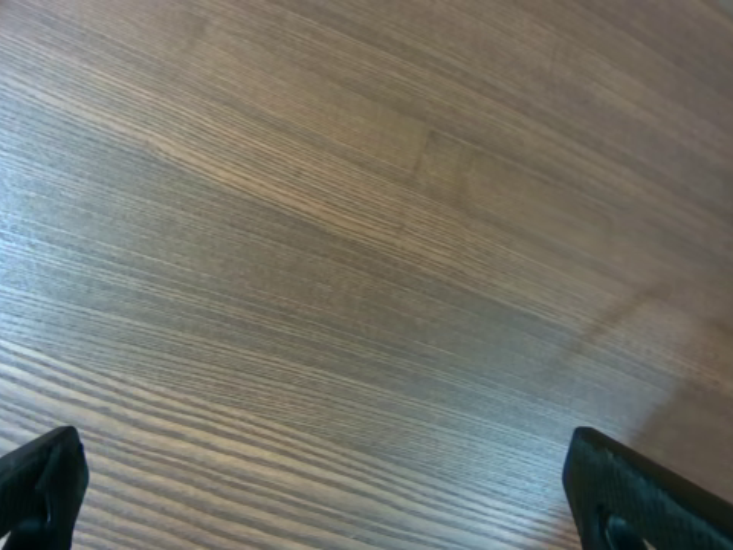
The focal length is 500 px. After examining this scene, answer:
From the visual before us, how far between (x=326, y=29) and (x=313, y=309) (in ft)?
0.633

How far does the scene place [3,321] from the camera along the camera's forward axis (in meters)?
0.229

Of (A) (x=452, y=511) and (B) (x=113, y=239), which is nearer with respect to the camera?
(B) (x=113, y=239)

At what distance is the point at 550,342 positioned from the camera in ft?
1.167

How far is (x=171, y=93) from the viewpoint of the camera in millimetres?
286

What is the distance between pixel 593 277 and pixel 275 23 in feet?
0.953

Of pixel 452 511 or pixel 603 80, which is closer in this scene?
pixel 452 511

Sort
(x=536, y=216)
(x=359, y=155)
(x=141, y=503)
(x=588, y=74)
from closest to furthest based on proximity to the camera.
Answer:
(x=141, y=503), (x=359, y=155), (x=536, y=216), (x=588, y=74)

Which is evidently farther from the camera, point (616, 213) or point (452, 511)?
point (616, 213)

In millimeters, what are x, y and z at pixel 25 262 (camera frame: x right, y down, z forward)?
(-173, -7, 238)

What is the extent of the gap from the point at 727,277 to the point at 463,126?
27.3 centimetres

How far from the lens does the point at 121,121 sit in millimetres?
271

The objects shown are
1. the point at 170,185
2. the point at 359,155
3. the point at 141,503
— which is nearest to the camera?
the point at 141,503

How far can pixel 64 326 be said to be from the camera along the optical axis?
0.239 m

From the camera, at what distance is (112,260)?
0.254 meters

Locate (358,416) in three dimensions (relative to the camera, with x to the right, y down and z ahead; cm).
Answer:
(-0.5, 8.3, 29.0)

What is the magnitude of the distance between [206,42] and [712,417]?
459mm

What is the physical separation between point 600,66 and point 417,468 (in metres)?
0.366

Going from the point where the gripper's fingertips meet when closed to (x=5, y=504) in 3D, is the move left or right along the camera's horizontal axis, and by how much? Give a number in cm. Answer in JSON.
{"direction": "left", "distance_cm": 4.5}

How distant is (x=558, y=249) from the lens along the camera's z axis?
376 millimetres

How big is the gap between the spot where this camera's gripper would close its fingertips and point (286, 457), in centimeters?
19.0

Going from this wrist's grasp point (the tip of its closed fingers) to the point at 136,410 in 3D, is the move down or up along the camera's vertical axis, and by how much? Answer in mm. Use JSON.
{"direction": "down", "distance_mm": 35}

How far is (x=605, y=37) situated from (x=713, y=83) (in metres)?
0.132

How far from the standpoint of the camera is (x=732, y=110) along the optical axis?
0.496 meters

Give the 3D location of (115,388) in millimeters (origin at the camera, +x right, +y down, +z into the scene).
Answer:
(-128, 58, 243)

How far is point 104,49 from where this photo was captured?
0.904ft

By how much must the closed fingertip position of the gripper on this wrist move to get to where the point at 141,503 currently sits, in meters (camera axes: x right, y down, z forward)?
(-0.104, 0.080, 0.142)
